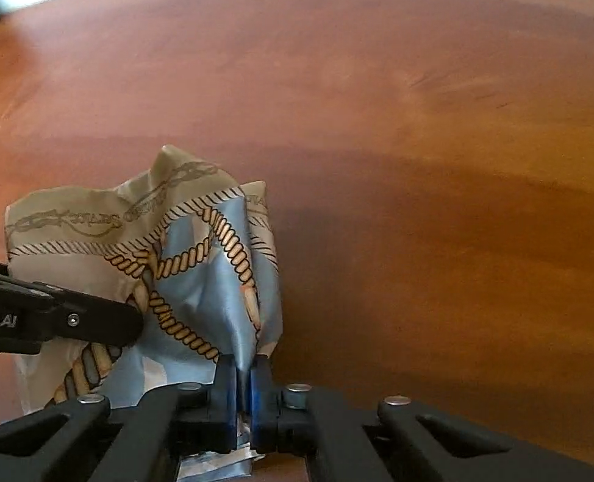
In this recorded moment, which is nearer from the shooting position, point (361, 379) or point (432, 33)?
point (361, 379)

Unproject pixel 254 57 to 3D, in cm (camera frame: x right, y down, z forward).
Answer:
(-4.0, -18.8, 44.1)

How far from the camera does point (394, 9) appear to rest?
455 mm

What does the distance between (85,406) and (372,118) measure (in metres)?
0.338

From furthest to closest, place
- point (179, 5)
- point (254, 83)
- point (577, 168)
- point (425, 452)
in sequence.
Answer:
point (179, 5) > point (254, 83) > point (577, 168) > point (425, 452)

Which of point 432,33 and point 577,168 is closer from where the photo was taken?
point 577,168

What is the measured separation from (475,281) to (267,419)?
22.7 cm

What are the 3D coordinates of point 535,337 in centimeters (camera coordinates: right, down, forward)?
(15.2, 5.9, 25.6)

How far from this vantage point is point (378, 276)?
0.296 meters

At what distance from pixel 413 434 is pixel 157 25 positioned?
572 mm

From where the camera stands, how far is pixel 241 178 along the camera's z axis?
0.356 meters

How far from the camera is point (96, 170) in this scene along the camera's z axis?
1.285ft

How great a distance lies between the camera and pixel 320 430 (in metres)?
0.078

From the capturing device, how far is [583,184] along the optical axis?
306mm

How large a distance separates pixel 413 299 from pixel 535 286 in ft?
0.284

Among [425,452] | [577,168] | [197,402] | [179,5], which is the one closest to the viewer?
[425,452]

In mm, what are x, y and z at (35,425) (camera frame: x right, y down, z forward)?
(-48, 34, 69)

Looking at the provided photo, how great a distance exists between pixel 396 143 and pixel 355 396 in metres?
0.198

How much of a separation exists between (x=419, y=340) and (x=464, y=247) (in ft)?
0.241

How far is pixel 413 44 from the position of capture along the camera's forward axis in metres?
0.417

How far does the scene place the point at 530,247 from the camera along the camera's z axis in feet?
0.946

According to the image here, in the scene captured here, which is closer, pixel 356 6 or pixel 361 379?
pixel 361 379

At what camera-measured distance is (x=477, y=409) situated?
0.241 meters
